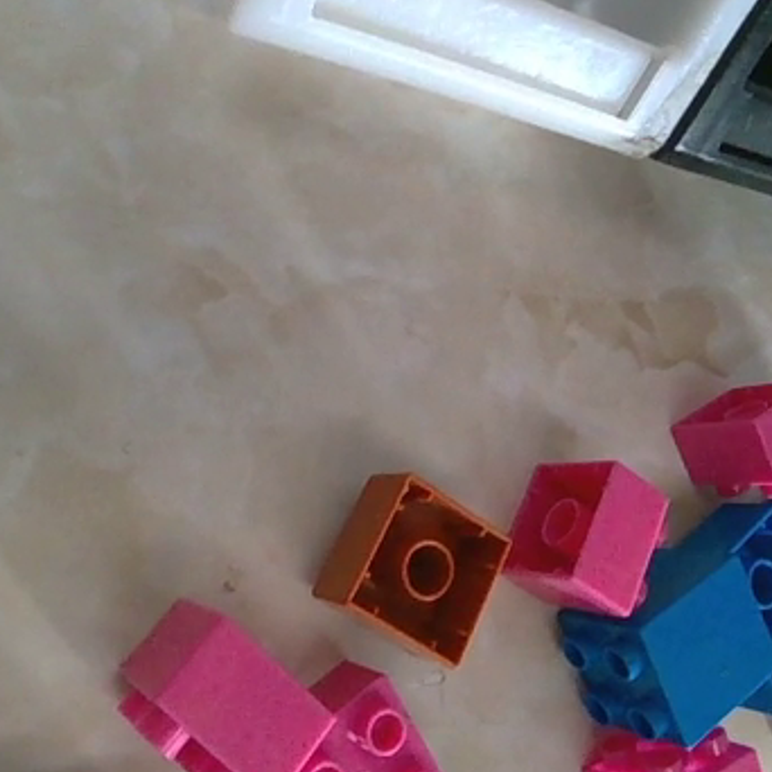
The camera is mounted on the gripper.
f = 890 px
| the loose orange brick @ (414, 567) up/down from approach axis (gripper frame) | down by 71 millimeters |
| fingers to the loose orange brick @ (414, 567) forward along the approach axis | 87 millimeters |
